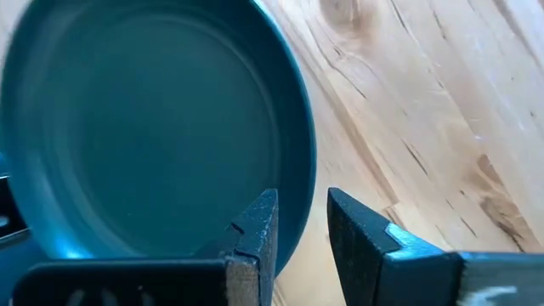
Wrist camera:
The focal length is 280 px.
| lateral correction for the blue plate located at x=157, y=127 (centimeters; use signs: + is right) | -8.4 |
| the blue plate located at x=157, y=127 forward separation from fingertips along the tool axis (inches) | 2.6 |
